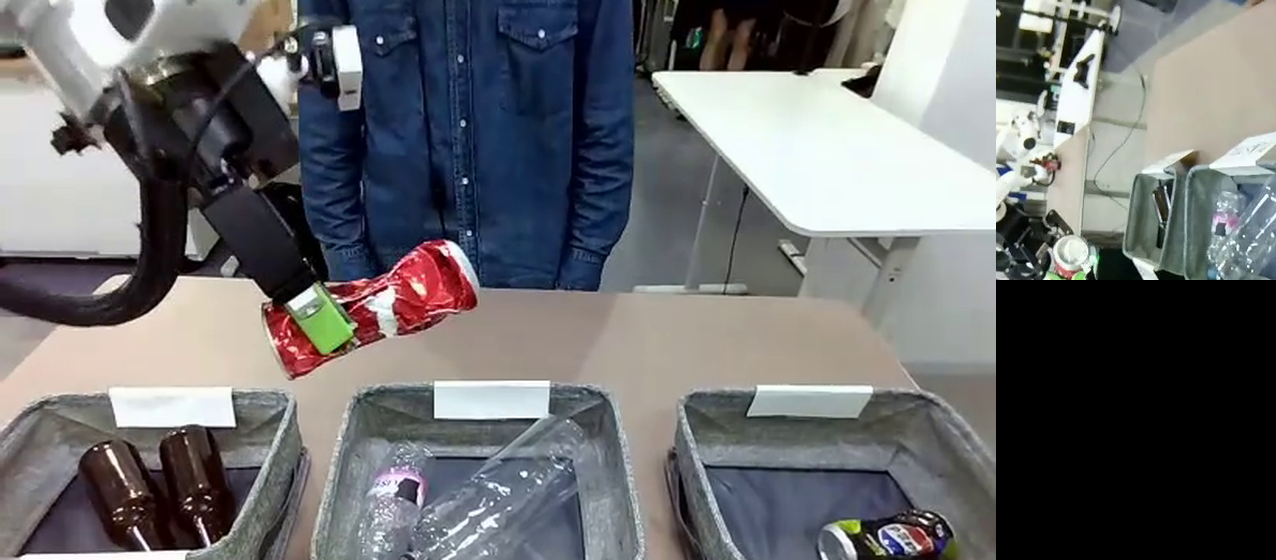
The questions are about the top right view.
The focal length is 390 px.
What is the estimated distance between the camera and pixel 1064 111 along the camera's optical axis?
97.81 inches

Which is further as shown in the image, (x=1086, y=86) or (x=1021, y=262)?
(x=1086, y=86)

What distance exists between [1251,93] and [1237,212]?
233mm

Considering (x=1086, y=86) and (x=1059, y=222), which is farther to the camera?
(x=1086, y=86)

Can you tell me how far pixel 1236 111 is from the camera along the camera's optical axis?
77.1 cm

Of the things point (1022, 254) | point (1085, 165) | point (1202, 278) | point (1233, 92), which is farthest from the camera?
point (1085, 165)

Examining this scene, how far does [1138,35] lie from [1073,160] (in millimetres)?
2297

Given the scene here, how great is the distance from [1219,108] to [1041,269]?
497 millimetres

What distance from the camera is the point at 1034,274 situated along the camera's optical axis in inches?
23.91

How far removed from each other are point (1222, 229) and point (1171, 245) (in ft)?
0.44

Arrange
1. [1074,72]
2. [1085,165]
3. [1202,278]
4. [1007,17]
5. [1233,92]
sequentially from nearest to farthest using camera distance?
1. [1202,278]
2. [1233,92]
3. [1085,165]
4. [1074,72]
5. [1007,17]

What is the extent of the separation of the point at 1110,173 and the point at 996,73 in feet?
12.51

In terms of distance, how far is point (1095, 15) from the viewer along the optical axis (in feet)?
16.78

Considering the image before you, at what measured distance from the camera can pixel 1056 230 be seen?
62.6 centimetres

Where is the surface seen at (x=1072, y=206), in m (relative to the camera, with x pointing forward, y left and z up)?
(2.112, 0.353, -0.359)

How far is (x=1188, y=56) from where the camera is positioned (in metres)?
1.02

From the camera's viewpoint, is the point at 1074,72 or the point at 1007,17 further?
the point at 1007,17

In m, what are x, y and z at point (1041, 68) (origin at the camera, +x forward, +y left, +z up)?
(6.058, 1.513, 1.153)

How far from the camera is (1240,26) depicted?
2.633ft

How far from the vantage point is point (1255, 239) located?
0.62 metres

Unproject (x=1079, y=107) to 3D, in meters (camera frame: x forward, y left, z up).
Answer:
(2.171, 0.319, 0.182)

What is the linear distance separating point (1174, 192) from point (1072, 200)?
143.4cm

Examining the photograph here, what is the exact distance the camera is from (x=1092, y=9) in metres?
5.09
